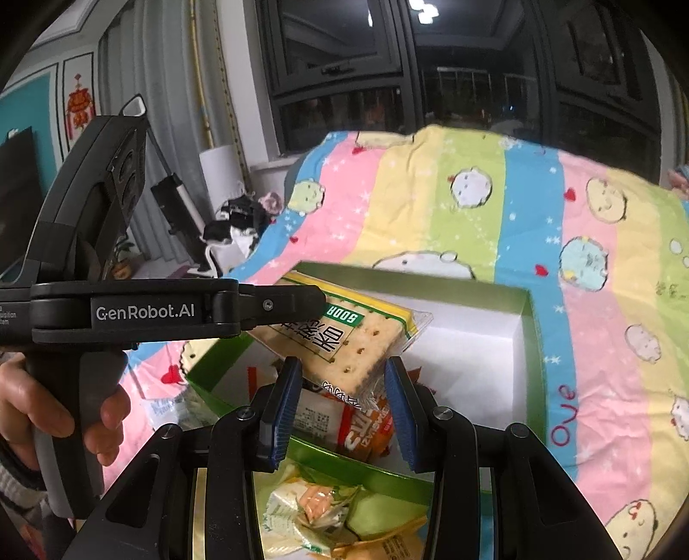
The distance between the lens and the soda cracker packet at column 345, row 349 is 12.0 cm.
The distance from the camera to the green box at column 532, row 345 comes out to 17.8 cm.
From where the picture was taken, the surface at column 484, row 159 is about 37.9 cm away.
